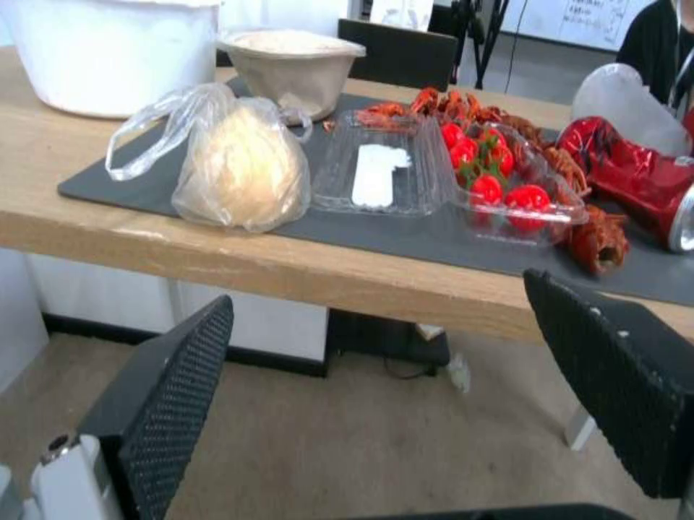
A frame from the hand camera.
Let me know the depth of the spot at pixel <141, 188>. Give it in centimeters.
26.4 cm
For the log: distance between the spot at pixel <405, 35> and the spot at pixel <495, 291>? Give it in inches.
21.4 in
